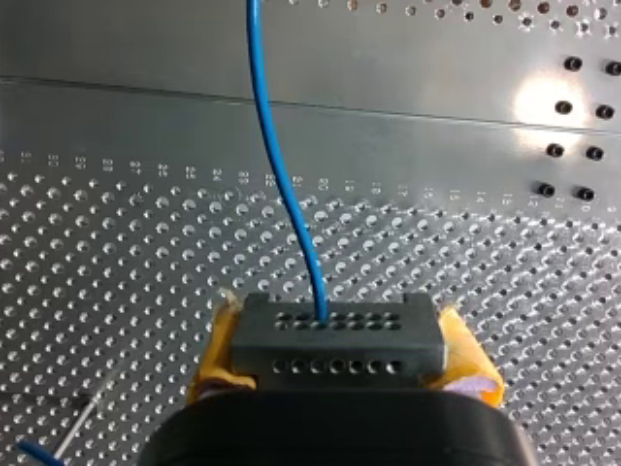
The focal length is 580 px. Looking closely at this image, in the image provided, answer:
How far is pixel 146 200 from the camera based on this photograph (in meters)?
0.446

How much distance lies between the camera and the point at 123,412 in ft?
1.639

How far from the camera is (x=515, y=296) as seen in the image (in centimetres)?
46.1

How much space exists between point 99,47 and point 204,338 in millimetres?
231

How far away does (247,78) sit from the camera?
0.419 meters

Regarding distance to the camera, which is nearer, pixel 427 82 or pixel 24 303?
pixel 427 82

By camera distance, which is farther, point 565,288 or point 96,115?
point 565,288

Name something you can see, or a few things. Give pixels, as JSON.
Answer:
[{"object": "dark grey rectangular connector block", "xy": [338, 342]}, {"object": "thin blue cable", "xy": [278, 166]}]

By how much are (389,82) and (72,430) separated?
362 millimetres

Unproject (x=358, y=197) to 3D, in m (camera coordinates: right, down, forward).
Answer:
(0.036, -0.027, 0.442)

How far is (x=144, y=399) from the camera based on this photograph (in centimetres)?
49.5

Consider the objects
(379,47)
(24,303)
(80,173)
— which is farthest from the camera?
(24,303)

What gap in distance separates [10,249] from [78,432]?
0.169m

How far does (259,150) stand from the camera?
43.3 centimetres

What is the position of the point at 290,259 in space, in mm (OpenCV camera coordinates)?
(-16, 21, 457)

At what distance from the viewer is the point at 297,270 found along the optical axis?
45.9 cm

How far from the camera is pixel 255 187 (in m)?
0.441

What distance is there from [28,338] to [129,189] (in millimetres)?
155
